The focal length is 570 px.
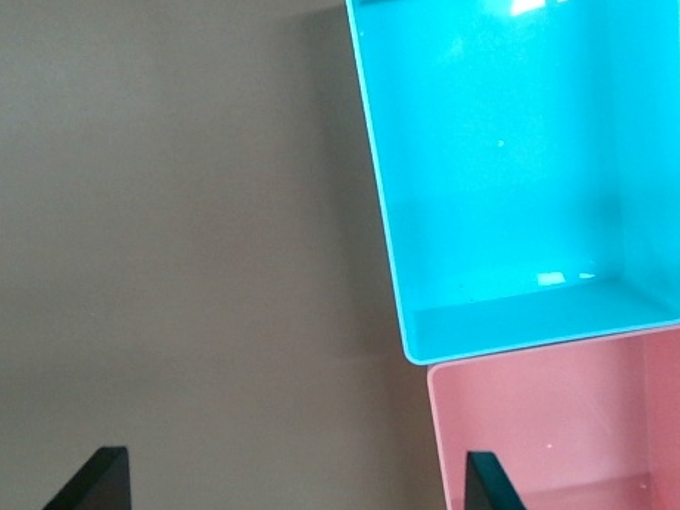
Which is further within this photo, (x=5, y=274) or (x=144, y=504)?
(x=144, y=504)

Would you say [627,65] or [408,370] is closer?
[627,65]

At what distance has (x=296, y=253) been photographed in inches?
22.05

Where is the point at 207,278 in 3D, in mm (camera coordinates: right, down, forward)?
(-131, 23, 568)

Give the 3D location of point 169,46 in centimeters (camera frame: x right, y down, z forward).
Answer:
(-15.5, -18.9, 51.6)

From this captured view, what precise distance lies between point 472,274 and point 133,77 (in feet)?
1.213

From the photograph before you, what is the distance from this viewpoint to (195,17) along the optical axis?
0.510m

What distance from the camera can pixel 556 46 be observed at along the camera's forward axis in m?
0.508

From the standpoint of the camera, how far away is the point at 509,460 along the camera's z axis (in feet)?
2.006

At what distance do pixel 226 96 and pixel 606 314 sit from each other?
389mm

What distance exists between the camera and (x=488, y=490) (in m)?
0.127

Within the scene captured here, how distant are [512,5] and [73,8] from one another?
0.391m

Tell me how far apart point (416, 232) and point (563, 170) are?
150 mm

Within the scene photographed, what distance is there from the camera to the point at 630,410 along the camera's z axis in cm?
59.4

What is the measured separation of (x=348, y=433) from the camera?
23.86 inches

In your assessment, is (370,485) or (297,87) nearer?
(297,87)

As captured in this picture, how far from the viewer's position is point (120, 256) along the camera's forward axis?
564 mm

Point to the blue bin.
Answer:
(380,161)
